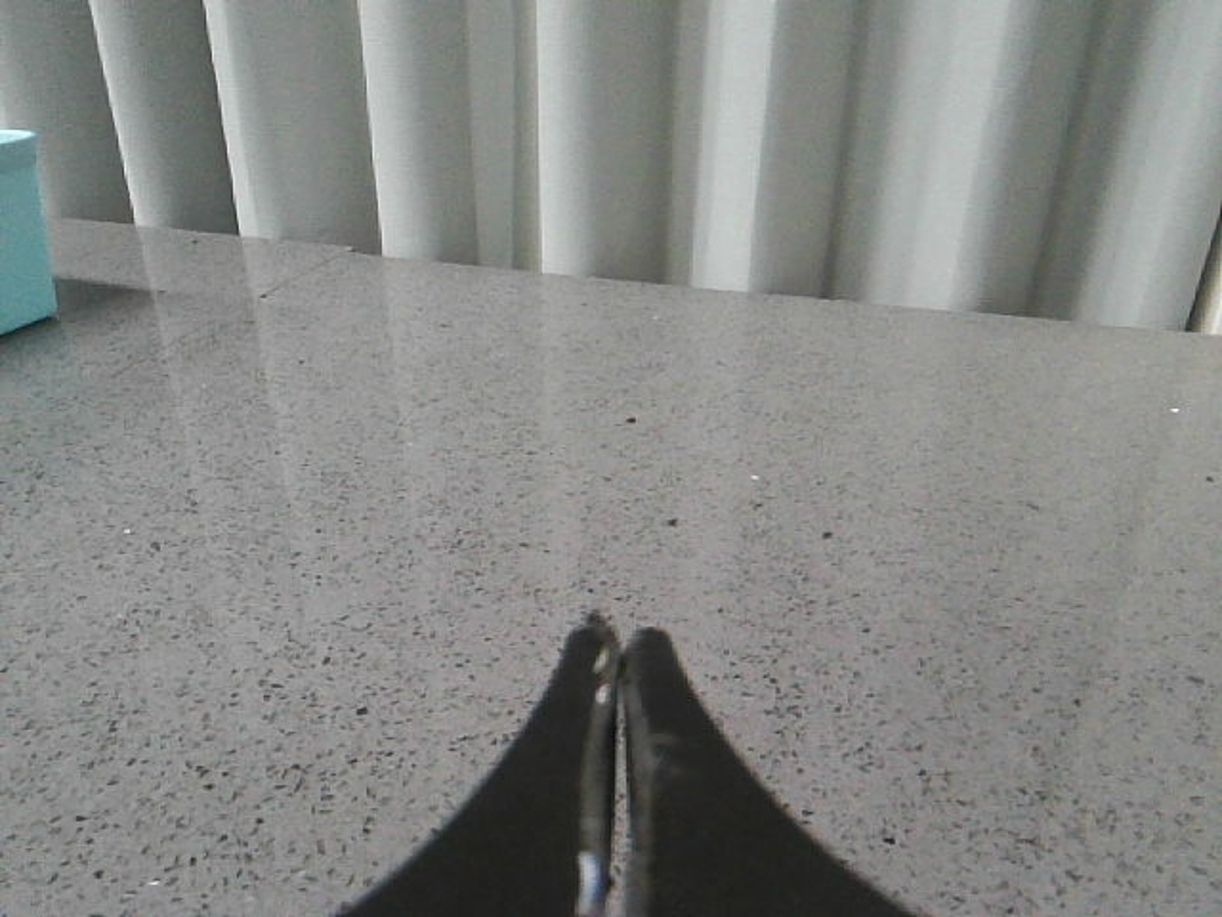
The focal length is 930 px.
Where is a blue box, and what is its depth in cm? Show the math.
Location: (23, 230)
Edge pixels: (28, 130), (28, 325)
Apparent size = 325 - 130 = 195 px
Physical size ≈ 10.7 cm
Depth = focal length × physical size / apparent size = 930 × 10.7 / 195 = 51.0 cm
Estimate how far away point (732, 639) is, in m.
0.306
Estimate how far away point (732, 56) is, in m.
0.569
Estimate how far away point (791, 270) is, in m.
0.627
